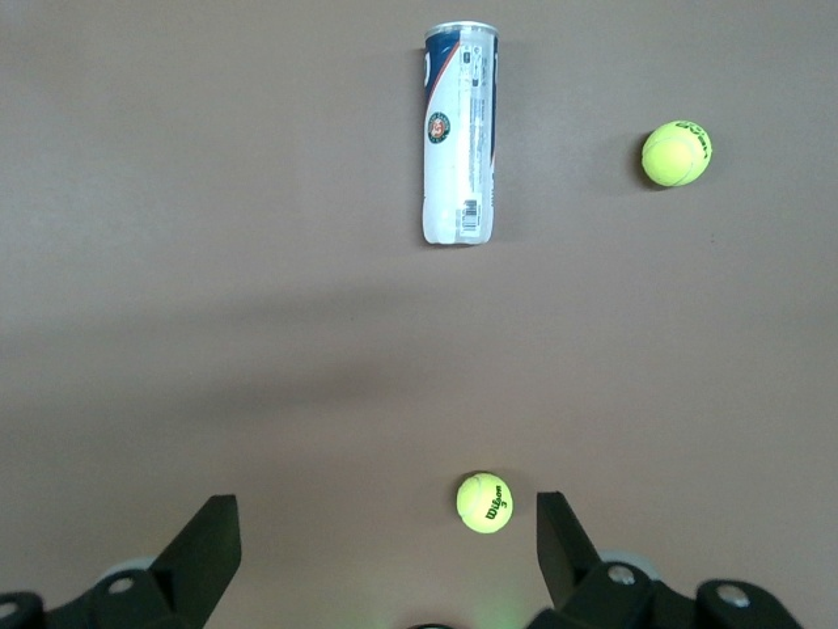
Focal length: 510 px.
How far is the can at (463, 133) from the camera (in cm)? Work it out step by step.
True size ≈ 7.3 cm
Edges: (423, 133), (495, 134)
Apparent size = sqrt((495 - 423)^2 + (134 - 133)^2) = 72 px
Distance = focal length * true size / apparent size = 510 * 7.3 / 72 = 51.7 cm
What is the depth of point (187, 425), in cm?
63.1
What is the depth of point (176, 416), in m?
0.63
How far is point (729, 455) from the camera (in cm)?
64.1
